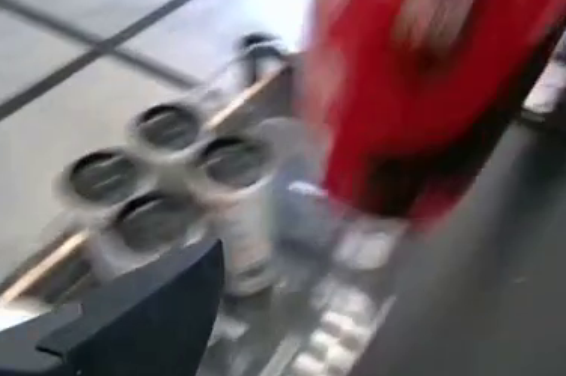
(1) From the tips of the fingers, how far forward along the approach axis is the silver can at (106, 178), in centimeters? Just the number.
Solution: 23.1
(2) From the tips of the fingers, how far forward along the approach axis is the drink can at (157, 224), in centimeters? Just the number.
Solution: 20.2
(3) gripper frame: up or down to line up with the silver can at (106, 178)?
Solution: down
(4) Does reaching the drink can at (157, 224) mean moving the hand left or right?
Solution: left
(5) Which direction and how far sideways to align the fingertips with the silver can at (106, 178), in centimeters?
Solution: left 19.0
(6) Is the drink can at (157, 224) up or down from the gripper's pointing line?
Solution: down
